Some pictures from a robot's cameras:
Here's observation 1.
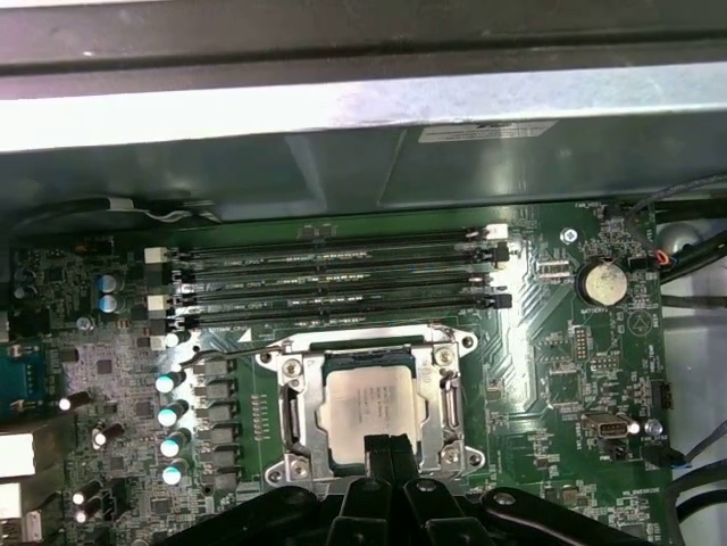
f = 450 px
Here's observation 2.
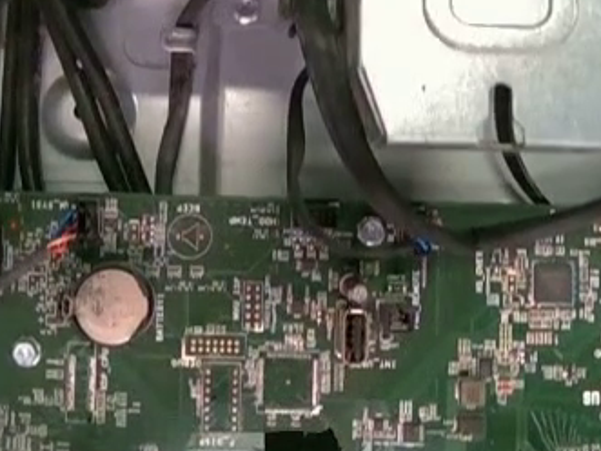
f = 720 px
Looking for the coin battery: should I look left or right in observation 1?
Right
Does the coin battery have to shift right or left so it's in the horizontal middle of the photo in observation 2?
Right
